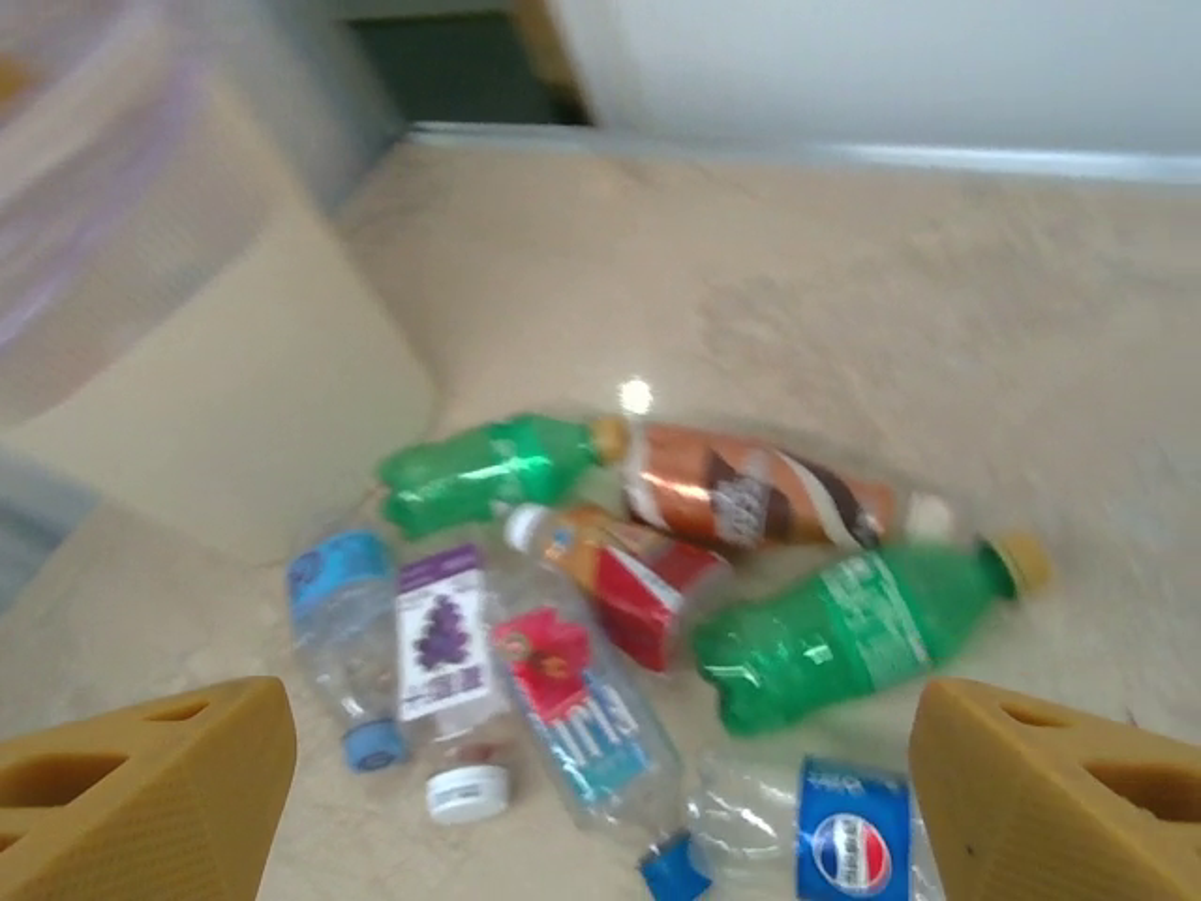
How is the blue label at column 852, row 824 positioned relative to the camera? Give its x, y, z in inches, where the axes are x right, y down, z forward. 3.8, 5.7, 11.0
